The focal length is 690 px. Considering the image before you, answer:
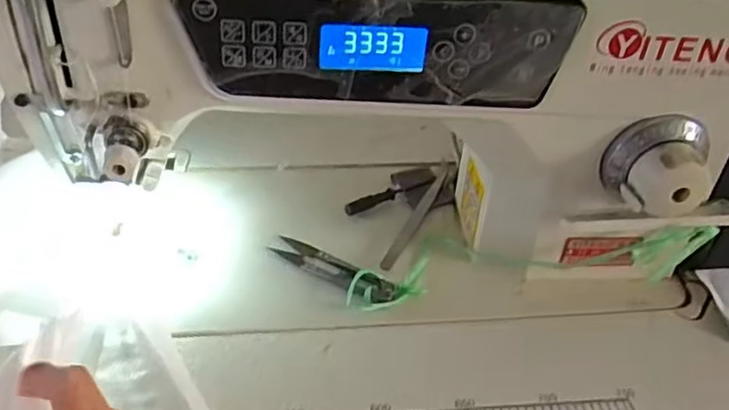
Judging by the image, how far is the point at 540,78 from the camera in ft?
1.244

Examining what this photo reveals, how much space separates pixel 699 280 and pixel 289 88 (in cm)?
31.9

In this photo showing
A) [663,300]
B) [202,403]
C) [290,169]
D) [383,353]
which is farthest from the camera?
[290,169]

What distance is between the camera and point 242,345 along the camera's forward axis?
418mm

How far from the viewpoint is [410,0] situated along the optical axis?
346 millimetres

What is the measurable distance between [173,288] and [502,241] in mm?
224

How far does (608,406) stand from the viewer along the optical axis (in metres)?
0.401

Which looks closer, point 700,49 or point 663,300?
point 700,49

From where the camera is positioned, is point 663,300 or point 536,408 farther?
point 663,300

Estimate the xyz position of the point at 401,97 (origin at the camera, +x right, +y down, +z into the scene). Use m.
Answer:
(0.020, -0.059, 0.379)

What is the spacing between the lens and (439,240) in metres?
0.502

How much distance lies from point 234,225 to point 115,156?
15.7cm

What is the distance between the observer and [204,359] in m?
0.406

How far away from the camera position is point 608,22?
1.201 ft

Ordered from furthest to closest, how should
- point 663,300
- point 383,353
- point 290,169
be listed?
point 290,169 > point 663,300 > point 383,353

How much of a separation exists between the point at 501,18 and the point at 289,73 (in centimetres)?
11.4

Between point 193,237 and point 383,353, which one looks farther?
point 193,237

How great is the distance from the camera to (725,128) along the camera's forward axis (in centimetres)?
41.6

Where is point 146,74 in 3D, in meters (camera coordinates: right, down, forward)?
(-0.115, -0.069, 0.363)

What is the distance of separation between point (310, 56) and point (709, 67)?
0.224m

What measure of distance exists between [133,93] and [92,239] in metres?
0.144

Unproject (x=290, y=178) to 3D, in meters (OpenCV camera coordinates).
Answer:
(-0.059, -0.021, 0.549)

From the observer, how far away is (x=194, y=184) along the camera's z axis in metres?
0.536
